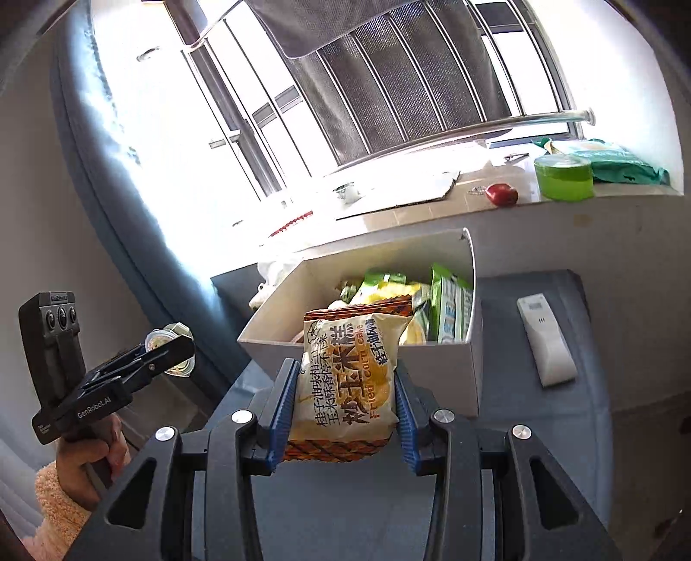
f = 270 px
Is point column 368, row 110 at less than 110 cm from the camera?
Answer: yep
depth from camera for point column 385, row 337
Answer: about 11.5 cm
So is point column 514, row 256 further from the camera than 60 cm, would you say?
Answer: nope
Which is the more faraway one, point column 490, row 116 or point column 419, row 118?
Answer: point column 419, row 118
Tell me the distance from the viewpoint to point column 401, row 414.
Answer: about 8.5 cm
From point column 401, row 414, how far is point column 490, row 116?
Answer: about 82.2 cm
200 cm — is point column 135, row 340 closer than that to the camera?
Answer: yep
